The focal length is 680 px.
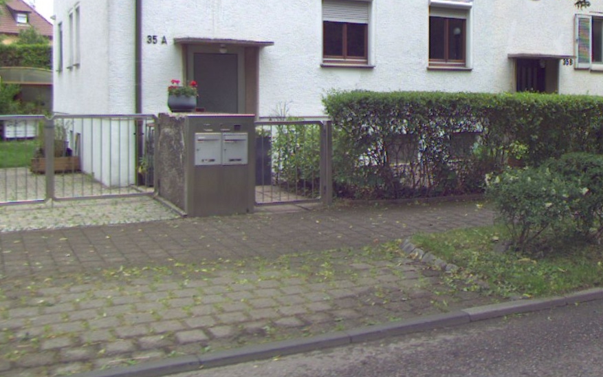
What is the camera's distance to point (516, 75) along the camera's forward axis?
14.8 metres

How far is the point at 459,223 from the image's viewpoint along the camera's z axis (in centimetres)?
727

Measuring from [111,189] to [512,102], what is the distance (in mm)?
6419

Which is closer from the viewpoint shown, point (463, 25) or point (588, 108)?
point (588, 108)

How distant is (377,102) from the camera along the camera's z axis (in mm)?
9203

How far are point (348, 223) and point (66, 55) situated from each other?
393 inches

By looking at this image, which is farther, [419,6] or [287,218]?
[419,6]

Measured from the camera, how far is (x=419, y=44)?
13303 mm

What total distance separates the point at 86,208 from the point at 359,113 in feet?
12.4

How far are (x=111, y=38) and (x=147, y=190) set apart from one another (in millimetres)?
2684

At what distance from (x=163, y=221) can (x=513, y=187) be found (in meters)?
4.08

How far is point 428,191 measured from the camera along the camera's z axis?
10.2 meters

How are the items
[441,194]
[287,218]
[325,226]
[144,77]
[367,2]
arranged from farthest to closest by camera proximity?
[367,2], [144,77], [441,194], [287,218], [325,226]

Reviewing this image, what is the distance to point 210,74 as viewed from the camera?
467 inches

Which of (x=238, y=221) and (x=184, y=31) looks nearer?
(x=238, y=221)

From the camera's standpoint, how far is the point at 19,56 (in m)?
28.1

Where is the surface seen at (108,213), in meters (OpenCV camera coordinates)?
(-2.30, 0.27, 8.41)

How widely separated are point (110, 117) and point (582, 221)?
7.33m

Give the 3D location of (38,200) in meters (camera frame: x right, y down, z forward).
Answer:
(-3.51, 0.13, 9.43)

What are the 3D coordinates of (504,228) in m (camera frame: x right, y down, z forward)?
(2.10, 0.40, 6.95)

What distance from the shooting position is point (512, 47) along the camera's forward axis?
47.1ft

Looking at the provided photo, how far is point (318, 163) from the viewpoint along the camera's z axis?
939 centimetres

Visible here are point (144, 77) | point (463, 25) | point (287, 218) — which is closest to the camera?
point (287, 218)
